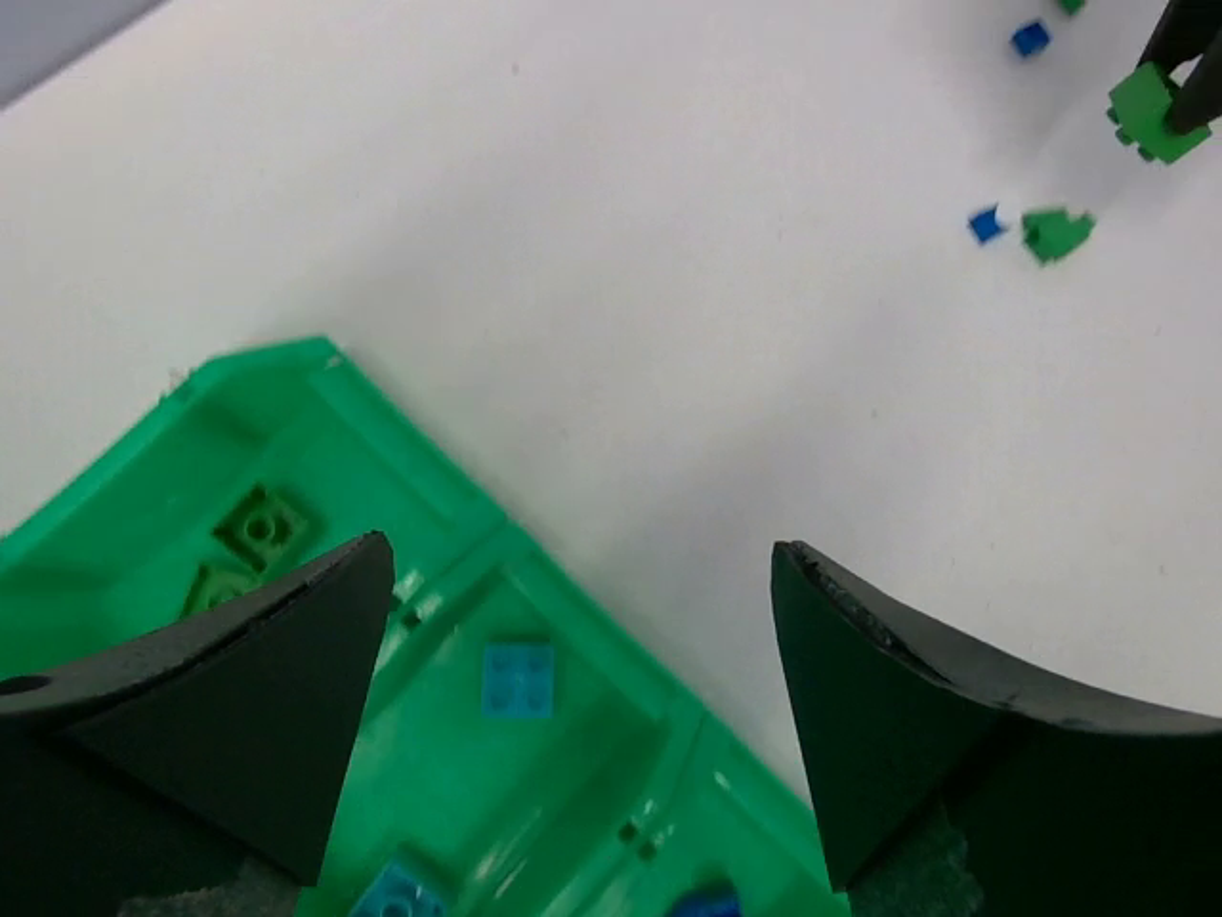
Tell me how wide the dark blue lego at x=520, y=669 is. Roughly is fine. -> About 3 centimetres
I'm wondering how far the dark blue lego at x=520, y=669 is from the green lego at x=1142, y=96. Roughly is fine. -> About 37 centimetres
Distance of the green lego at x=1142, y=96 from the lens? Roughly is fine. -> About 32 centimetres
